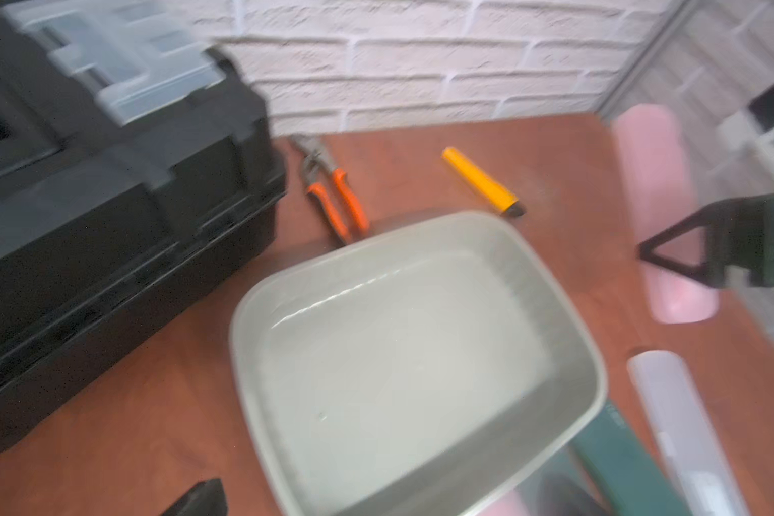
right of the claw: the black toolbox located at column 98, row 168?
=> no
The black toolbox — how far ahead of the fingertips along the approach axis?
=> about 157 mm
